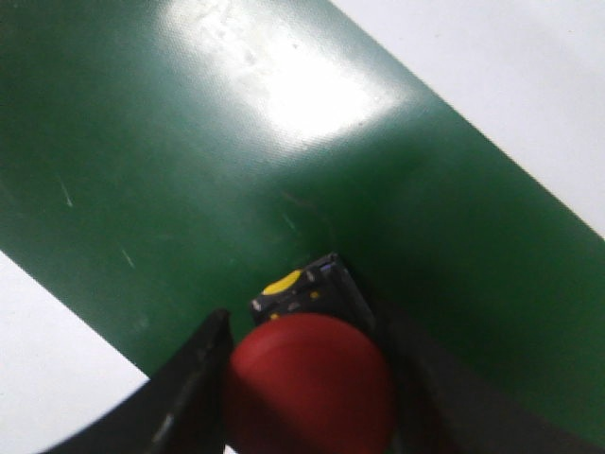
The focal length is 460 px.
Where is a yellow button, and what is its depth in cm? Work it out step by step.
Pixel: (288, 281)
Edges: (264, 294), (301, 274)
Apparent size = sqrt((301 - 264)^2 + (294 - 274)^2) = 42 px
Actual size: about 1.2 cm
Depth = focal length * actual size / apparent size = 460 * 1.2 / 42 = 13.1 cm
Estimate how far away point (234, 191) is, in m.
0.173
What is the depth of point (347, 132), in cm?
16.7
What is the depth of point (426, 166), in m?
0.165
